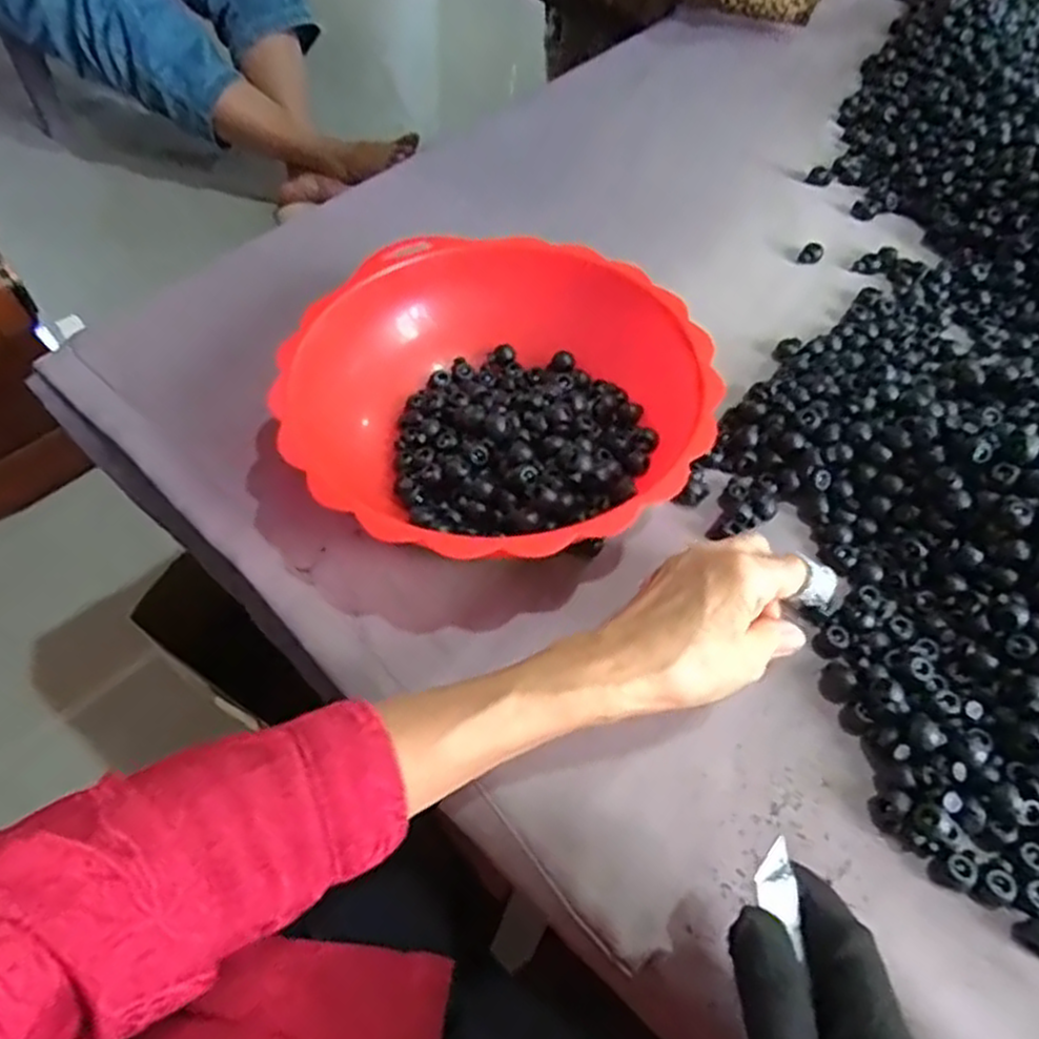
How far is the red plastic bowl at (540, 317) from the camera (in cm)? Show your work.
Endpoints: (267, 397), (722, 397)
Physical span: about 26.8 cm
Span in the image = 722 - 267 = 455 px
Focal length: about 780 px
Distance = focal length * physical span / span in the image = 780 * 26.8 / 455 = 45.9 cm
